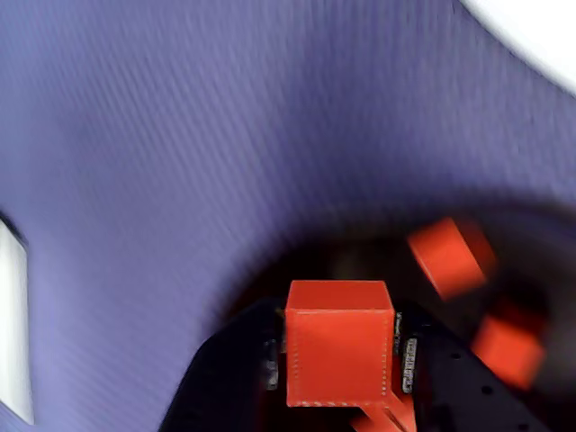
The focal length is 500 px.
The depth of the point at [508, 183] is 7 inches.
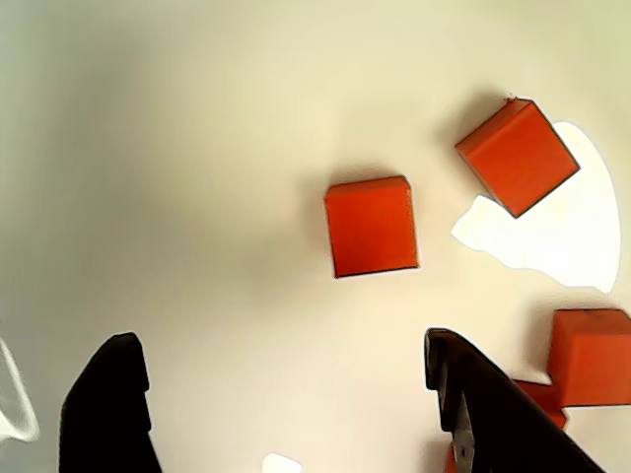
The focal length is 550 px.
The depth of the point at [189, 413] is 6 inches.
